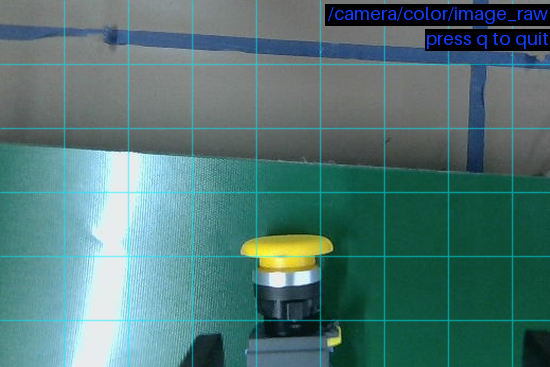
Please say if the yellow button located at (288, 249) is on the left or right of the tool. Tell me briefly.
From what I can see, left.
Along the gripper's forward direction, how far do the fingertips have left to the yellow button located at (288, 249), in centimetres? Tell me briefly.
Approx. 5.1 cm.
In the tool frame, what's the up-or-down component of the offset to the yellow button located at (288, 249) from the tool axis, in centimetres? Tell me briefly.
Roughly 1.7 cm up.
